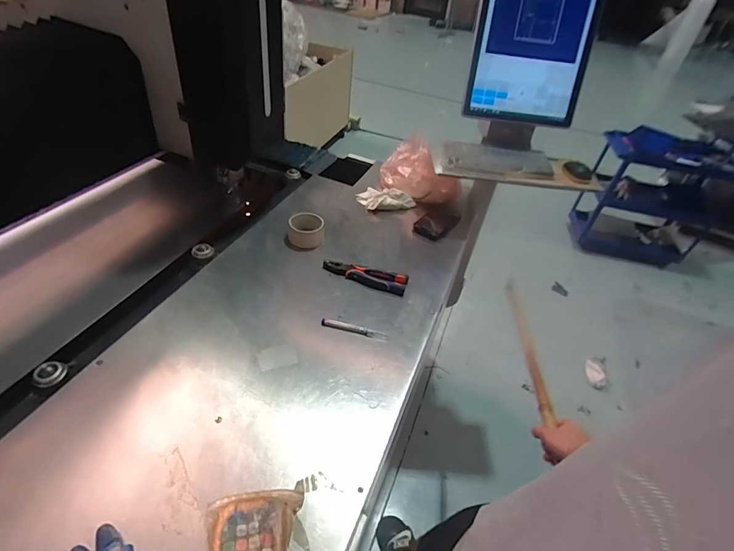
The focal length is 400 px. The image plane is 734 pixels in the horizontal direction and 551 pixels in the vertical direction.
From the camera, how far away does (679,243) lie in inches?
85.17

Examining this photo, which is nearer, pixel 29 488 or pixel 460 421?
pixel 29 488

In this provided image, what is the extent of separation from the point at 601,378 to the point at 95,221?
189.0 cm

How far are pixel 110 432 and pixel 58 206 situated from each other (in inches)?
18.29

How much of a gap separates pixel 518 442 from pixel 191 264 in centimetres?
129.9

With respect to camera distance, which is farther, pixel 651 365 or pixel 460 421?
pixel 651 365

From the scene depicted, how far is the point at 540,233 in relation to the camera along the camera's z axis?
7.129 ft

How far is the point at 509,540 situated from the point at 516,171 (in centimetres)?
80.9

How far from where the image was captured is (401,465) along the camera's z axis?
4.722 feet

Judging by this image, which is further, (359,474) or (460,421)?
(460,421)

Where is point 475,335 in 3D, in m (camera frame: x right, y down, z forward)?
(0.487, 0.271, 1.810)

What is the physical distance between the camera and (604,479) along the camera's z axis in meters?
0.277

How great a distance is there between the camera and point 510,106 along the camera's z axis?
103.1 centimetres

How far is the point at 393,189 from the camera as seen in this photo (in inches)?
43.86

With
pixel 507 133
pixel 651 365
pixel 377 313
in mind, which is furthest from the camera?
pixel 651 365

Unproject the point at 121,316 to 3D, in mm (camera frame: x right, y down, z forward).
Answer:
(-478, 80, 782)

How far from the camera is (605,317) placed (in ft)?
6.266

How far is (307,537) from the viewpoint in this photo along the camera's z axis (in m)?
0.533

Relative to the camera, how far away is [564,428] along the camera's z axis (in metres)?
0.694

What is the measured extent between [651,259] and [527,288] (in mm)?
882

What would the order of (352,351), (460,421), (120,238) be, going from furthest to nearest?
1. (460,421)
2. (120,238)
3. (352,351)

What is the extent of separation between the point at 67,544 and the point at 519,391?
4.988 feet

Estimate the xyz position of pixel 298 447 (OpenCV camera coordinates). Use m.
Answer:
(-0.106, 0.264, 0.617)
